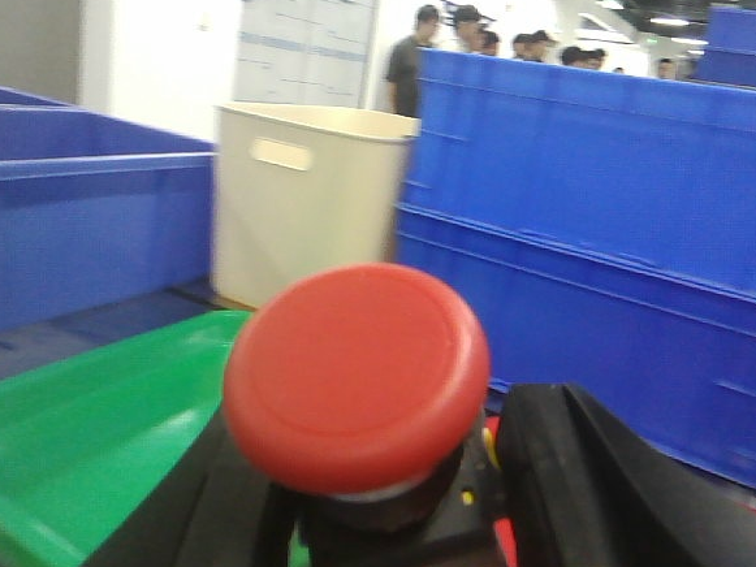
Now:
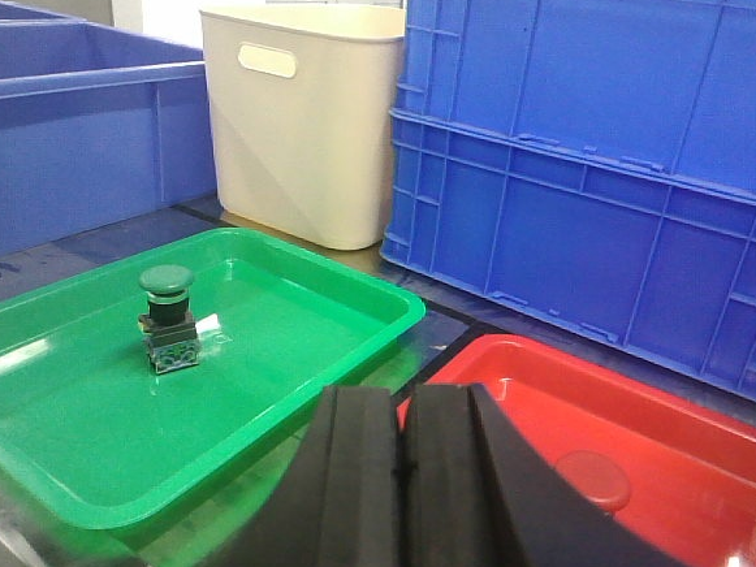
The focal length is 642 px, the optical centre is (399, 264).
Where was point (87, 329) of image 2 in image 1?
[96, 406]
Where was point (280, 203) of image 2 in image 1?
[279, 288]
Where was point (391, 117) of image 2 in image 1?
[397, 210]
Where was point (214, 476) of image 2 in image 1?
hidden
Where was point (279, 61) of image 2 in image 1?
[293, 155]
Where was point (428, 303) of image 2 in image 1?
hidden
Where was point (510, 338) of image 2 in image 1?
hidden
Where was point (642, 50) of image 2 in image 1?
[635, 159]
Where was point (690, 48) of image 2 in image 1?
[678, 160]
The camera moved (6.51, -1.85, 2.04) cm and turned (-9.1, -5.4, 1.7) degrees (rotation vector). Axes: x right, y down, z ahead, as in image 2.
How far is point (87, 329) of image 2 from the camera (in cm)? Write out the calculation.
Match in image 1: (96, 406)
Lens distortion: small
Corrected for the turn = (96, 406) rotated by (9.1, 5.4, -1.7) degrees = (175, 306)
Disparity in x = 175 - 87 = 88 px
Pixels from centre = 175 - 399 = -224 px
Depth = (focal length * move right - pixels from centre * move ahead) / disparity = (642 * 6.51 - (-224) * 2.04) / 88 = (4179.42 - (-456.96)) / 88 = 4636.38 / 88 = 52.7 cm
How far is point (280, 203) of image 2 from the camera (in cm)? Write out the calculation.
Match in image 1: (279, 288)
Lens distortion: small
Corrected for the turn = (279, 288) rotated by (9.1, 5.4, -1.7) degrees = (340, 189)
Disparity in x = 340 - 280 = 60 px
Pixels from centre = 340 - 399 = -59 px
Depth = (focal length * move right - pixels from centre * move ahead) / disparity = (642 * 6.51 - (-59) * 2.04) / 60 = (4179.42 - (-120.36)) / 60 = 4299.78 / 60 = 71.7 cm
